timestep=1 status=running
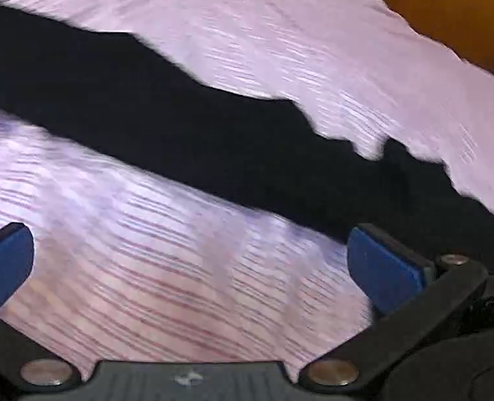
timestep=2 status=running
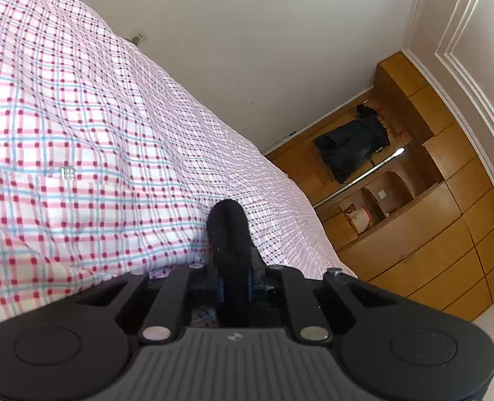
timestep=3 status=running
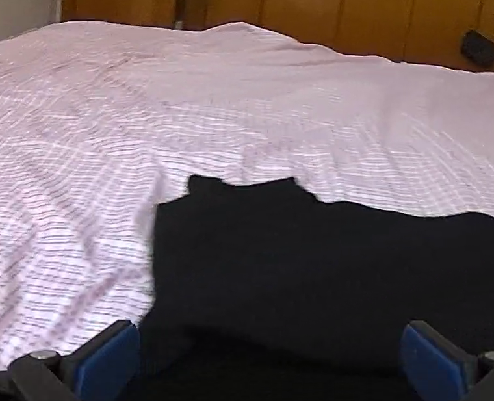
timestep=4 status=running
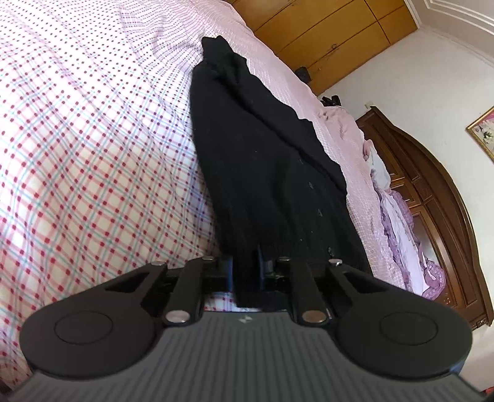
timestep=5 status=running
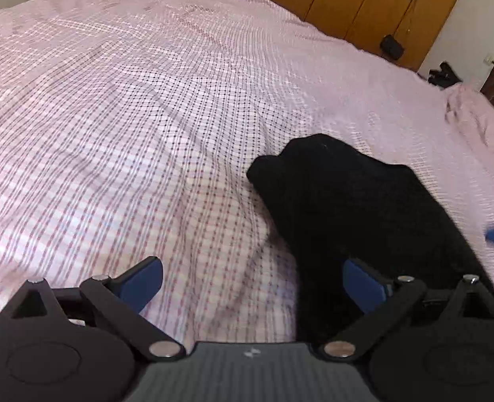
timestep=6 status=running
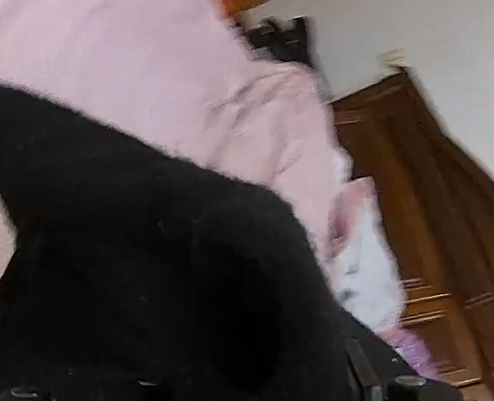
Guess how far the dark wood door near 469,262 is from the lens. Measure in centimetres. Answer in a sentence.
I'd estimate 158.9 cm.
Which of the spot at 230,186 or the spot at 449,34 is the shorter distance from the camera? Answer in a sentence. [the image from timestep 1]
The spot at 230,186 is nearer.
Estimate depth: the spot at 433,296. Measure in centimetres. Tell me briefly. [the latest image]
Roughly 153.0 cm from the viewpoint.
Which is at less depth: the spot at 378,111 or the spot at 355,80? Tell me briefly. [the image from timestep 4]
The spot at 378,111, it seems.
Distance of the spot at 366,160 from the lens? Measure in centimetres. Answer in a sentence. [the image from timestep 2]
The spot at 366,160 sits about 309.4 cm away.
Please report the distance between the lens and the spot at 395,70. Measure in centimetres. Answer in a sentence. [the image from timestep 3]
I'd say 112.5 cm.
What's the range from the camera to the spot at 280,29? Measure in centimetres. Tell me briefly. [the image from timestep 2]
Depth: 164.9 cm.
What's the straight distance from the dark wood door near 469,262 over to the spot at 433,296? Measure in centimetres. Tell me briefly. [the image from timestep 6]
Around 17.0 cm.
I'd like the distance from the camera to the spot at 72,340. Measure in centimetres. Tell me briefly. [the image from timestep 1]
Close to 17.4 cm.
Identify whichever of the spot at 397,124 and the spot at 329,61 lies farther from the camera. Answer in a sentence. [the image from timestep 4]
That's the spot at 329,61.
